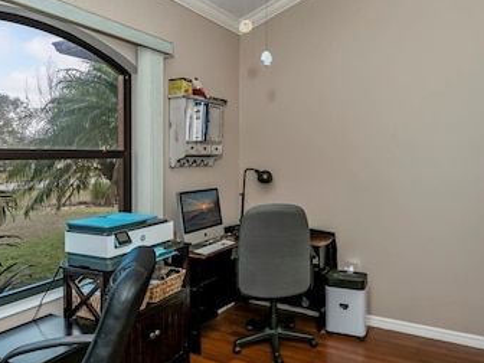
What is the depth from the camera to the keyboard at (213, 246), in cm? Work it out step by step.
Edges: (193, 253), (234, 239)
Physical size across the line of sight ≈ 33.4 cm
Size in the image = sqrt((234 - 193)^2 + (253 - 239)^2) = 43 px
Focal length ≈ 380 px
Distance = focal length * physical size / size in the image = 380 * 33.4 / 43 = 295.2 cm
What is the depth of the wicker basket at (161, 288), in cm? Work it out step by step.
Edges: (141, 308), (185, 270)
Physical size across the line of sight ≈ 34.6 cm
Size in the image = sqrt((185 - 141)^2 + (308 - 270)^2) = 58 px
Distance = focal length * physical size / size in the image = 380 * 34.6 / 58 = 226.7 cm
